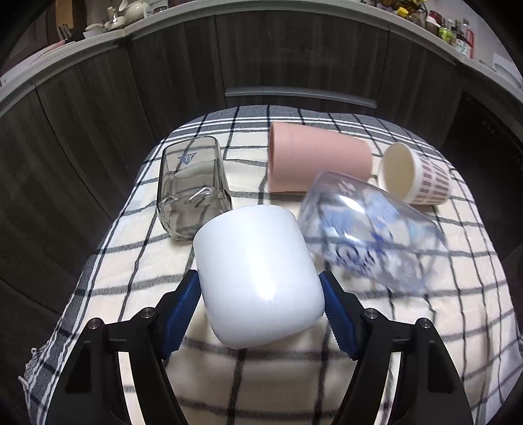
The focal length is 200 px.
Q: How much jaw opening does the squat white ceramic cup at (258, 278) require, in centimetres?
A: Probably around 6.0 cm.
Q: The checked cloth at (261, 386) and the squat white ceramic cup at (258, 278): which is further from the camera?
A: Probably the checked cloth.
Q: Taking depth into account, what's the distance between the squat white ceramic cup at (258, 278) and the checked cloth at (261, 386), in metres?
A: Just about 0.097 m.
